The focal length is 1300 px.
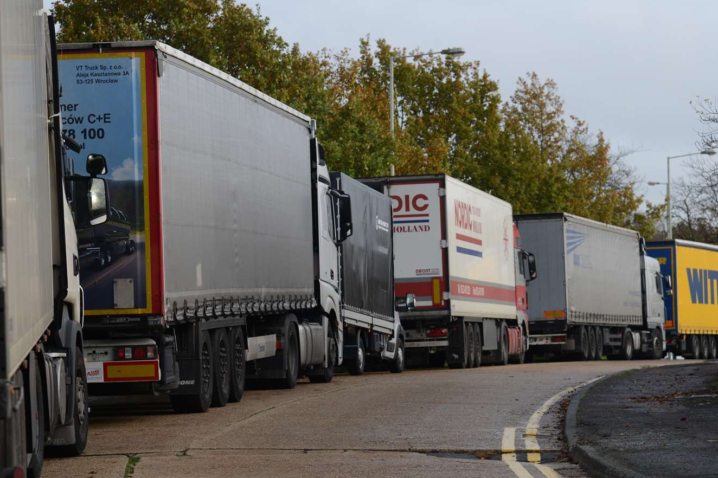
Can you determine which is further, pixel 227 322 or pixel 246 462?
pixel 227 322

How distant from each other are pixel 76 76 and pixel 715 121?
1058cm

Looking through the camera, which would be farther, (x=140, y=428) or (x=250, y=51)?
(x=250, y=51)

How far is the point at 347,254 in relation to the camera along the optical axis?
23159 millimetres

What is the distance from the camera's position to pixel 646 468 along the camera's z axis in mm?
9985

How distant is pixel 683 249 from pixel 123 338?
37.2m

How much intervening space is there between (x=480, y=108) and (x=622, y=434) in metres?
46.7

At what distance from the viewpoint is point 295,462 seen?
36.5 feet

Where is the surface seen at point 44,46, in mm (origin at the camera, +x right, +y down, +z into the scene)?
(-2119, -1298, 8822)

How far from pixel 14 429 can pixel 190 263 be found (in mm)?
8924

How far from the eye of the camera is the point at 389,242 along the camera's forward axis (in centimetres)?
2682

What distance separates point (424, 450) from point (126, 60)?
5.20 metres

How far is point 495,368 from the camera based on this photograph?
2939cm

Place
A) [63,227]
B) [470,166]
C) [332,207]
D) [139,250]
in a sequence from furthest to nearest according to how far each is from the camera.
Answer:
1. [470,166]
2. [332,207]
3. [139,250]
4. [63,227]

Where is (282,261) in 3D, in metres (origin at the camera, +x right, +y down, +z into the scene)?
(-1.08, 0.32, 18.54)

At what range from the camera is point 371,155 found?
39449mm

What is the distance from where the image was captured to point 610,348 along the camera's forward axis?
1700 inches

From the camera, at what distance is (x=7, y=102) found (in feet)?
18.7

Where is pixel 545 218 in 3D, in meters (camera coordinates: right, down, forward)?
(5.38, -0.60, 37.45)

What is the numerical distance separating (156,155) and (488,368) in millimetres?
17252

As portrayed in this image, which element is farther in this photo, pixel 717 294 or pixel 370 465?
pixel 717 294

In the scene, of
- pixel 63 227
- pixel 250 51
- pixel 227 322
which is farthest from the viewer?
pixel 250 51

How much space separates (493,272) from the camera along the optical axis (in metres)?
32.3
